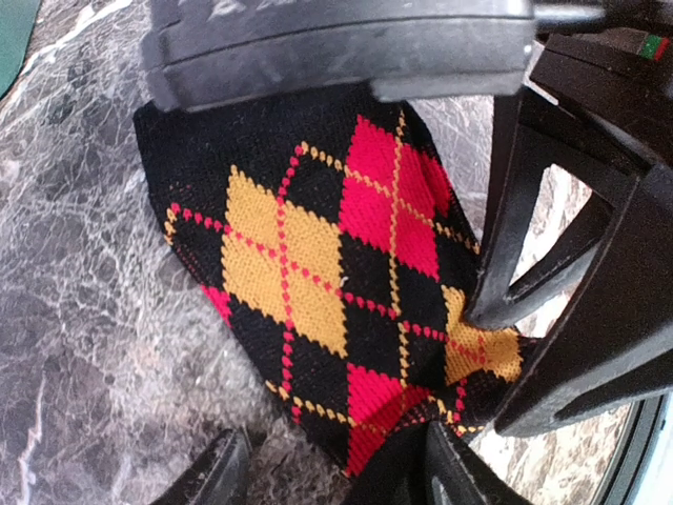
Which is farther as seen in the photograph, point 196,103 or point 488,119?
point 488,119

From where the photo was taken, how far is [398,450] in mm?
89

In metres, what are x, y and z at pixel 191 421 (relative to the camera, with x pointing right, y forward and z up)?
(-0.040, 0.094, -0.050)

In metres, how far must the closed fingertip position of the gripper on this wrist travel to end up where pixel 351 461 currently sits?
0.011

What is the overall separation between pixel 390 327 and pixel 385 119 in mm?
66

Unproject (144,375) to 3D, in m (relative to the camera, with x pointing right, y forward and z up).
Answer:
(-0.054, 0.093, -0.036)

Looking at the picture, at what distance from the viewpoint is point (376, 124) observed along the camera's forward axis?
11.0cm

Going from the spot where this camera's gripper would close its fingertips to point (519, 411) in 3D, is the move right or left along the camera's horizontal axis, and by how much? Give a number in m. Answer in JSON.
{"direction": "right", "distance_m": 0.042}

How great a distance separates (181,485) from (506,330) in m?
0.113

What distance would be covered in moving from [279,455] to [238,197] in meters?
0.078

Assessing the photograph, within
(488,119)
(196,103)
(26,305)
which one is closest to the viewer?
(196,103)

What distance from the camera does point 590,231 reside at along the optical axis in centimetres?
9.6

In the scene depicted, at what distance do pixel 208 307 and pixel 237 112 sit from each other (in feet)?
0.192

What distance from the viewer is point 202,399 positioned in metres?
0.096

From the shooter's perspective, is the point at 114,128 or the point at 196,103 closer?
the point at 196,103

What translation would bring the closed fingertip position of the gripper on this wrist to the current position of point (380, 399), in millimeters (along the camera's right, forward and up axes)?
(13, 8, 11)

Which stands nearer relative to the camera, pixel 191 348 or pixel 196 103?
pixel 196 103

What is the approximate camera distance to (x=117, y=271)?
0.318 ft

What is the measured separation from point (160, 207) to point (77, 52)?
85 millimetres

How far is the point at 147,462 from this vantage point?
0.088 m

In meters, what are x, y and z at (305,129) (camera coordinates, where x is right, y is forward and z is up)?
(-0.007, 0.103, 0.037)

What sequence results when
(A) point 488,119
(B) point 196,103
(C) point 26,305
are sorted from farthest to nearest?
(A) point 488,119 > (C) point 26,305 > (B) point 196,103

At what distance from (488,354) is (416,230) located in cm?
5.0

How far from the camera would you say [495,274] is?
0.102 m

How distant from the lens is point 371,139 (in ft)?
0.359

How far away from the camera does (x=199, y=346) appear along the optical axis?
0.099m

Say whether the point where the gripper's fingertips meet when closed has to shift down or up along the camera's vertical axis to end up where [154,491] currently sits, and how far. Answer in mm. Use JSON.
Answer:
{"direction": "down", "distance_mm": 19}
